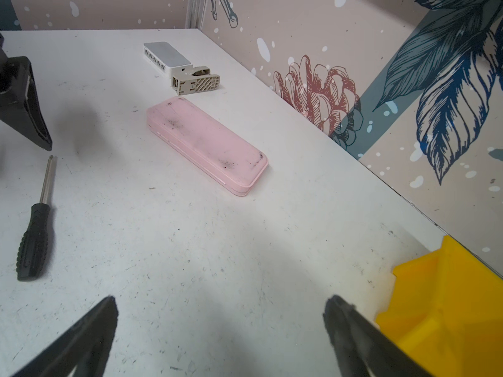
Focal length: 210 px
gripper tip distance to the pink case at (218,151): 251 millimetres.
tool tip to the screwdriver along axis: 97 millimetres.
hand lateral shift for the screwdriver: Left: 179 millimetres.
